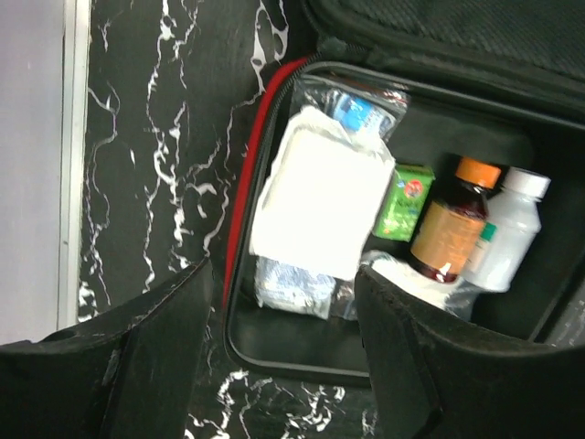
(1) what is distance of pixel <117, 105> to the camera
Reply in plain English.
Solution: The z-distance from the camera to pixel <117, 105> is 26.6 centimetres.
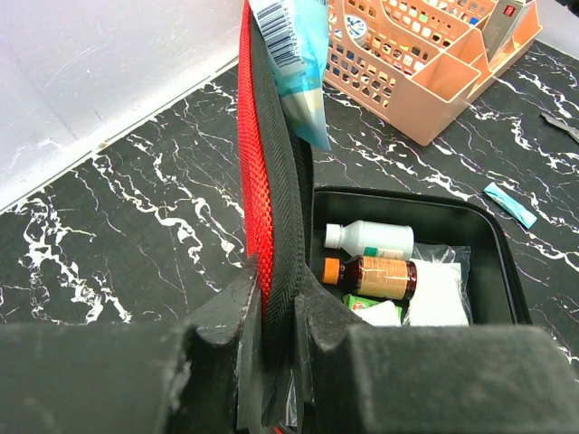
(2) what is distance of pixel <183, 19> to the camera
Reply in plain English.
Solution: The z-distance from the camera to pixel <183, 19> is 52.7 centimetres.
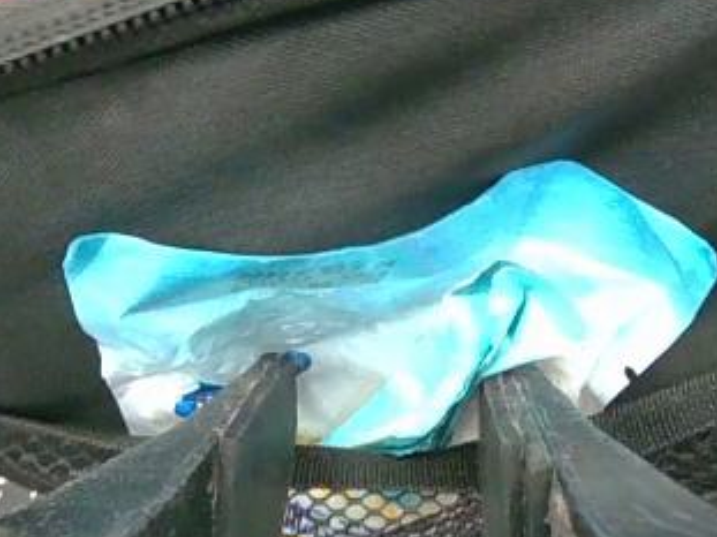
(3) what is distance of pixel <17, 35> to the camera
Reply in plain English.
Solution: The z-distance from the camera to pixel <17, 35> is 9.3 centimetres.
